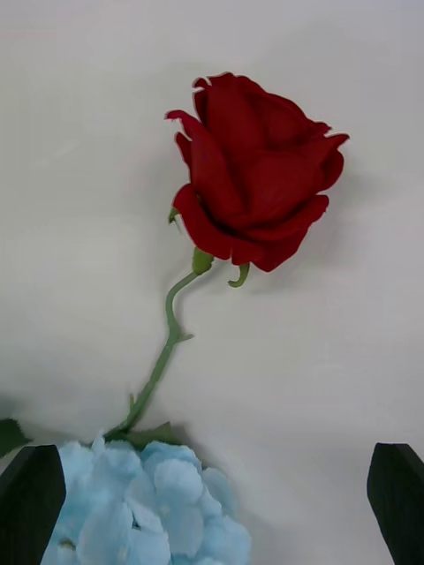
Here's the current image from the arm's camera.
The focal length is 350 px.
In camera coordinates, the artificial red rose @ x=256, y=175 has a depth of 137 millimeters.
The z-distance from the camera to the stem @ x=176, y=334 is 220 millimeters.
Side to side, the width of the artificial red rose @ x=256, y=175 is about 82 millimeters.
